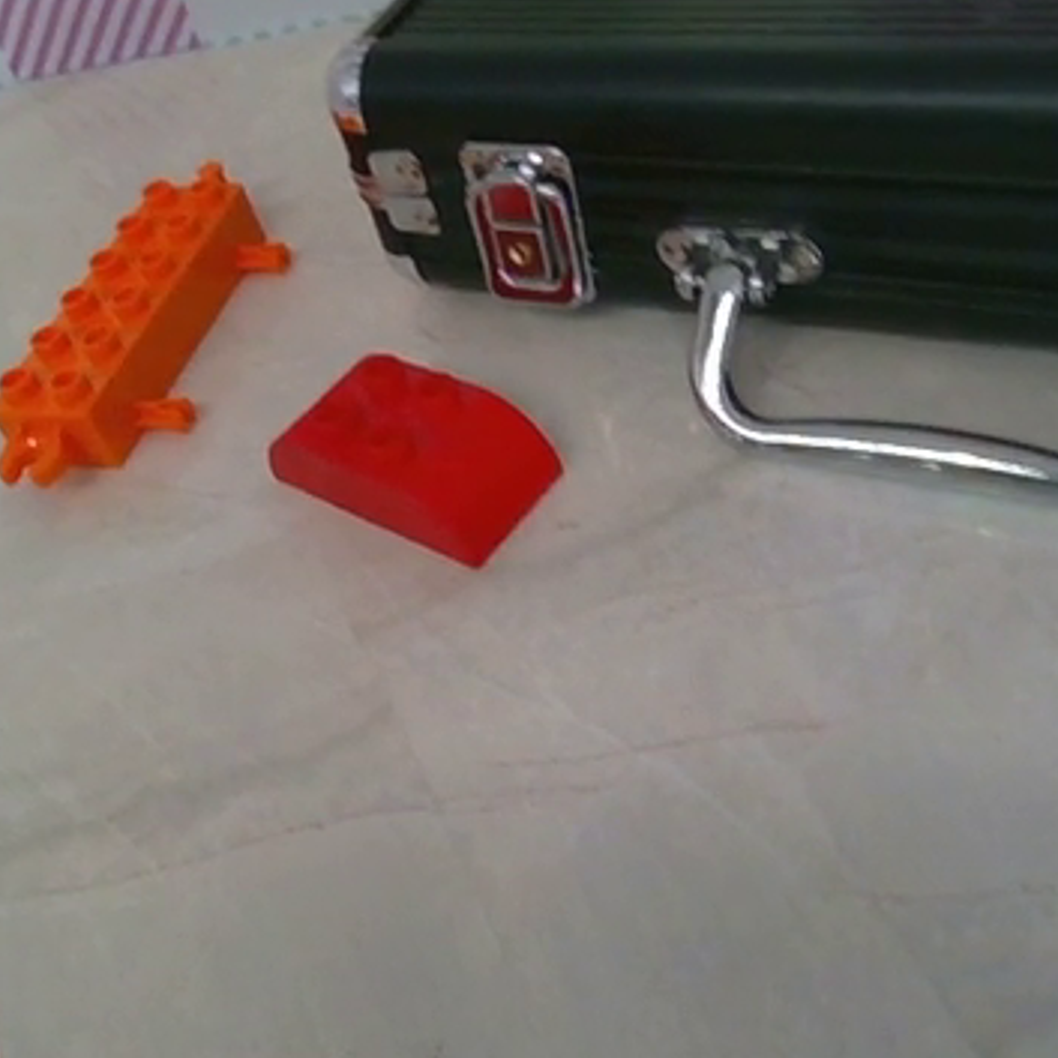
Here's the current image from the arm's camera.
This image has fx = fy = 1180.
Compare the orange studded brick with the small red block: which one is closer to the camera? It's the small red block.
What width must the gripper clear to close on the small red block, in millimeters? 36mm
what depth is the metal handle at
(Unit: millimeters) Around 227mm.
